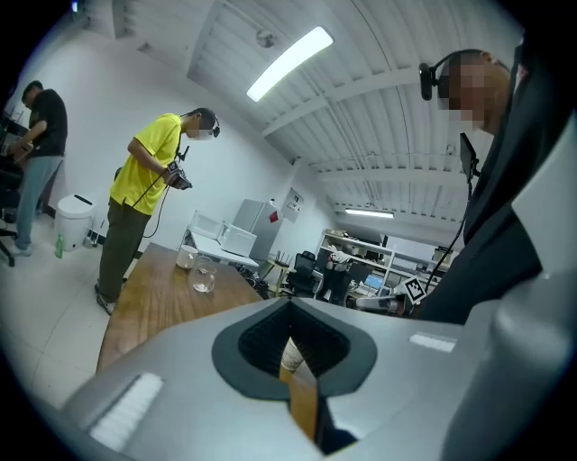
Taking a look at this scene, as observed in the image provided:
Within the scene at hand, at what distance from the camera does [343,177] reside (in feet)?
8.53

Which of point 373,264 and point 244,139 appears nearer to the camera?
point 244,139

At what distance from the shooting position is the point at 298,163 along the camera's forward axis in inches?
108.05

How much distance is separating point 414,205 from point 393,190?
28.57 inches

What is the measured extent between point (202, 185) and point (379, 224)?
14.188 ft

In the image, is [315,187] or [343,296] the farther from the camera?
[315,187]

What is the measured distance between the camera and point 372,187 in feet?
8.65

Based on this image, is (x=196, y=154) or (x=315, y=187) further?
(x=315, y=187)

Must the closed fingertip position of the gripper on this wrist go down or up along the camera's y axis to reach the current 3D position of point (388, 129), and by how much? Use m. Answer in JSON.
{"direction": "up", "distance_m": 1.371}

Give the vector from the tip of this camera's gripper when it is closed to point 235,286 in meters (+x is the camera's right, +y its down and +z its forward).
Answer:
(-0.291, 0.264, 0.572)

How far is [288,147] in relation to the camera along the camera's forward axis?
2.62 metres

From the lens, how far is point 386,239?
14.944 feet

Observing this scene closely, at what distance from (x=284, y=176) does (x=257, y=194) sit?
0.77m

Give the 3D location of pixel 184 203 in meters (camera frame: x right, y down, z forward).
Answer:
(-1.483, -0.368, 1.665)

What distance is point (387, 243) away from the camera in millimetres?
4551

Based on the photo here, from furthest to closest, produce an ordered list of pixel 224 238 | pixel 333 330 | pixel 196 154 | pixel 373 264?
1. pixel 373 264
2. pixel 196 154
3. pixel 224 238
4. pixel 333 330

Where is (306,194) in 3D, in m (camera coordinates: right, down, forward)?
(0.436, -0.772, 3.038)

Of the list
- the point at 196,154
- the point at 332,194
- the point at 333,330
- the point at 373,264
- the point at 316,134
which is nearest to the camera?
the point at 333,330

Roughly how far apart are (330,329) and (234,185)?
2.37m

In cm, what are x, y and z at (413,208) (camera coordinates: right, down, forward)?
(295.0, -47.7, 251.8)

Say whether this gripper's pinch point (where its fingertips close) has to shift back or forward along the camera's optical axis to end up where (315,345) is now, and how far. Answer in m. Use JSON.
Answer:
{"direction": "back", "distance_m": 0.034}

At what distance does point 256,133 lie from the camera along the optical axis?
217.2cm

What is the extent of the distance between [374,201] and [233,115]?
11.792ft

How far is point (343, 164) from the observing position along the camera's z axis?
247.0cm

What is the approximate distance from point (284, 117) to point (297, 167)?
3.543 feet

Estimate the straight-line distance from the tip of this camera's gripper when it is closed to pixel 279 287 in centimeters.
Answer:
229.1

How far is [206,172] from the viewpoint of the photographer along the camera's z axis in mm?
1782
